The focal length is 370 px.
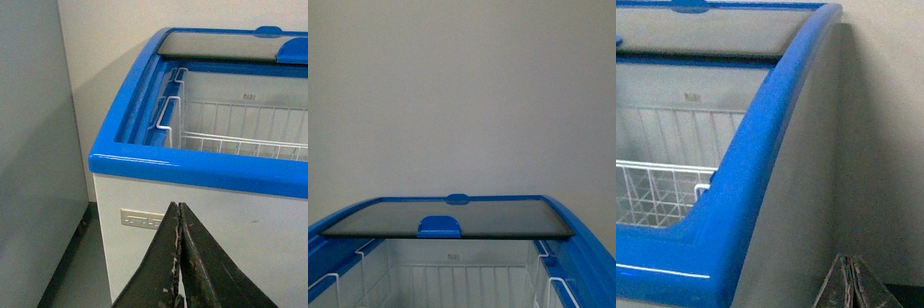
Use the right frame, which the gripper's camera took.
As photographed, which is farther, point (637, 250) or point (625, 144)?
point (625, 144)

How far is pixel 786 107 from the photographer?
32.4cm

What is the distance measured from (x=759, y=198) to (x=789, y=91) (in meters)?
0.127

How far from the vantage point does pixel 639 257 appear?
0.213m

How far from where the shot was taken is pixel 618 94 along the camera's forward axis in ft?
2.630

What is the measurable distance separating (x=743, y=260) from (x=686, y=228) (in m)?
0.038

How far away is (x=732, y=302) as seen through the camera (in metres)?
0.215

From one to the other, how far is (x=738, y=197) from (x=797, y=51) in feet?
0.765

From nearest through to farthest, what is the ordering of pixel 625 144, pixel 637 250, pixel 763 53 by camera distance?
pixel 637 250 < pixel 763 53 < pixel 625 144

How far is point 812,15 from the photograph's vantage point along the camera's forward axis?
1.789 ft

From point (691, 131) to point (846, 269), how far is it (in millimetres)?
742

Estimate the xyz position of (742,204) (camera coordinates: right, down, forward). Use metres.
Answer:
(-0.017, 0.031, 0.231)

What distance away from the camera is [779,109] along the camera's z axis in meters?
0.316

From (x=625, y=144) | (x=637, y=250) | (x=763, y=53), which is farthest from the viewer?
(x=625, y=144)

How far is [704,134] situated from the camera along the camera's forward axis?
0.795 meters

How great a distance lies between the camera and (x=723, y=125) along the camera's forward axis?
77.1 centimetres

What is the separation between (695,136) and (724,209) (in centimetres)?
59.1

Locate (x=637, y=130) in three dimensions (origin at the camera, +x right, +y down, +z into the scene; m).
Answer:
(-0.276, -0.048, 0.831)

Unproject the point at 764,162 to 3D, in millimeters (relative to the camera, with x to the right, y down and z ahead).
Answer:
(-3, 6, 264)

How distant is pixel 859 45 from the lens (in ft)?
2.247

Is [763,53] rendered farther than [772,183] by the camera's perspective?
Yes

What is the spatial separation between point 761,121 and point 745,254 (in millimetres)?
116
